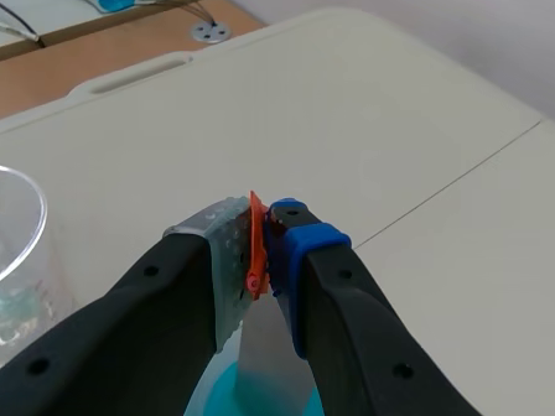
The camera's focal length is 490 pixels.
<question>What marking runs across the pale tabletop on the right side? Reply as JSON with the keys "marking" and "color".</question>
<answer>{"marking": "thin straight line", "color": "dark"}</answer>
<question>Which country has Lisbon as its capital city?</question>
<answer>Lisbon is the capital of Portugal.</answer>
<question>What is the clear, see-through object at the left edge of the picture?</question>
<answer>A clear cup or container</answer>
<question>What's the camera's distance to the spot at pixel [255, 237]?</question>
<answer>12.5 centimetres.</answer>
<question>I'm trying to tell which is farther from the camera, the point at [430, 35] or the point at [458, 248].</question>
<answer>The point at [430, 35].</answer>
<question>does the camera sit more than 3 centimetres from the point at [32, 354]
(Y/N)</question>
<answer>Y.</answer>
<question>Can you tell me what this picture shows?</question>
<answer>A black gripper holds a small orange item between its fingertips above a pale folding-style table, with a clear container at the left and something turquoise below.</answer>
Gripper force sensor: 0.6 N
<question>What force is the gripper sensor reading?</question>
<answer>0.6 N</answer>
